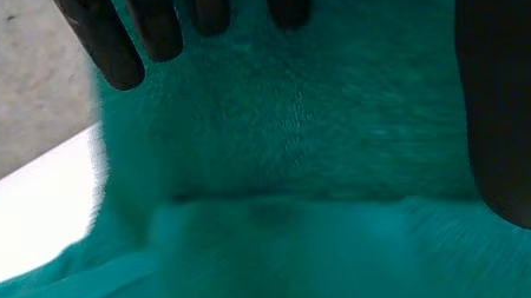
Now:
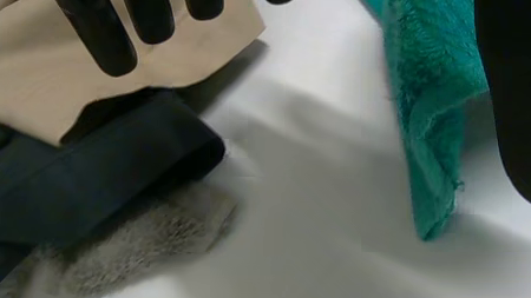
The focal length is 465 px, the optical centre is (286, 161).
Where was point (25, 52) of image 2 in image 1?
out of view
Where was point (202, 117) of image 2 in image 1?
out of view
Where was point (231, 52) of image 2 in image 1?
out of view
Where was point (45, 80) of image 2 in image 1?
out of view
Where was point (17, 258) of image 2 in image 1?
out of view
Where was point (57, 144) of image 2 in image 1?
out of view
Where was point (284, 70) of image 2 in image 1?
out of view
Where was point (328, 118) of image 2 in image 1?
out of view
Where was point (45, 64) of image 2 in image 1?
out of view
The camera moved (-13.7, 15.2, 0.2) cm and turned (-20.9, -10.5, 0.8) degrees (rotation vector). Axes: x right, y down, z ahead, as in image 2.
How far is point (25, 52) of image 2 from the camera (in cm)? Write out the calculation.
Match in image 1: out of view, so can't triangulate
Depth: about 22.8 cm
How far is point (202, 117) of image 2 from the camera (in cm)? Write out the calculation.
Match in image 1: out of view, so can't triangulate
Depth: about 23.6 cm
